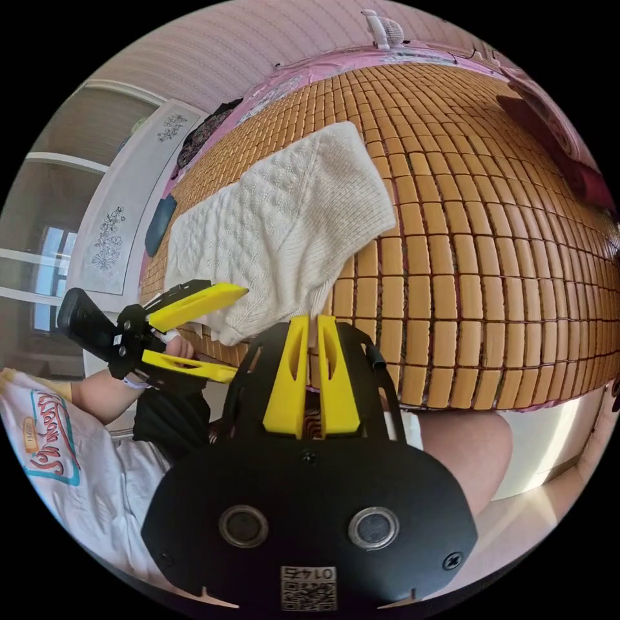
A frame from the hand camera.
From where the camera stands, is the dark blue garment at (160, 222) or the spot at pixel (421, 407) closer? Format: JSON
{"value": "spot at pixel (421, 407)"}
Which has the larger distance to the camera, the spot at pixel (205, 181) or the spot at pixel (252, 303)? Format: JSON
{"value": "spot at pixel (205, 181)"}
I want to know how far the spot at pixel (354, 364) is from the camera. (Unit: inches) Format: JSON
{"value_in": 3.2}
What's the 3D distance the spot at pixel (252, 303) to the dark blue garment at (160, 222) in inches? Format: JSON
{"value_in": 29.8}
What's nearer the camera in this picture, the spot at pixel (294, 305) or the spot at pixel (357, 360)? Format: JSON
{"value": "spot at pixel (357, 360)"}
